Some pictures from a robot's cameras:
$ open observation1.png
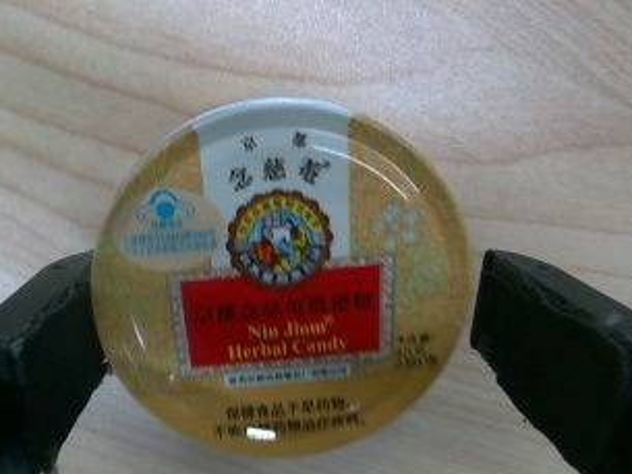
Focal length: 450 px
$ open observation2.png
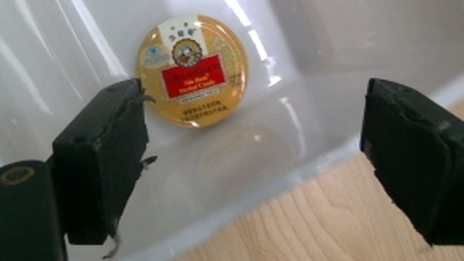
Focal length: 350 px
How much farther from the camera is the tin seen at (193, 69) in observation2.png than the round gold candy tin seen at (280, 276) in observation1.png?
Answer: 13.5 centimetres
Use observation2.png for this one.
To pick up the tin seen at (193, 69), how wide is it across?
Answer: 6.8 centimetres
